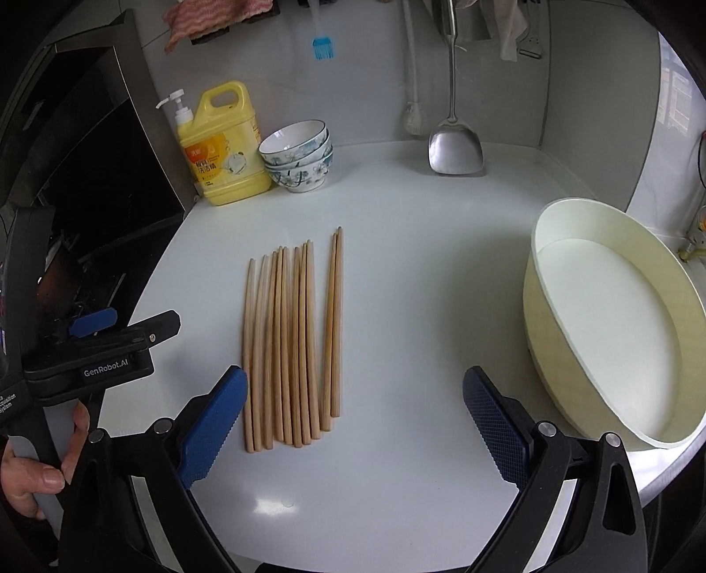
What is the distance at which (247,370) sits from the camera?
24.3 cm

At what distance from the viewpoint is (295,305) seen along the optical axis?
0.923 ft

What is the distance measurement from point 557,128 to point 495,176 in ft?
0.63

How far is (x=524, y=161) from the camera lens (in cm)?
43.5

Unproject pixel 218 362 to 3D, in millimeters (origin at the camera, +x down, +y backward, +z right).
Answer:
(65, -255, -143)

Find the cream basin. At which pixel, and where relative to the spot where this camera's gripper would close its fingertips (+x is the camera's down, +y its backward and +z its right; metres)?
(573,246), offset (-0.104, -0.121, 0.271)

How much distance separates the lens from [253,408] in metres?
0.22

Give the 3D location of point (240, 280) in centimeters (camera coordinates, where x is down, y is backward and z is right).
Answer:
(-2.6, -32.3, -14.5)

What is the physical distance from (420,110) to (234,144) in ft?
1.06

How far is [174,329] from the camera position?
0.17 m

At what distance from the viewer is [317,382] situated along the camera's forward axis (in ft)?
0.76

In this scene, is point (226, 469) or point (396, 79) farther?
point (396, 79)

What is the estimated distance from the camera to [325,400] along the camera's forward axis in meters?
0.22

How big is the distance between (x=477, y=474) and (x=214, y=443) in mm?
188

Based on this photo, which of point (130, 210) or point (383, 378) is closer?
point (383, 378)

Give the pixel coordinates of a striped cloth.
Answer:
(212,17)

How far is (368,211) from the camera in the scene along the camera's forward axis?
1.217 ft

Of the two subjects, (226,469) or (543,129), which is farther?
(543,129)

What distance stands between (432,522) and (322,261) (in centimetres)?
29.4
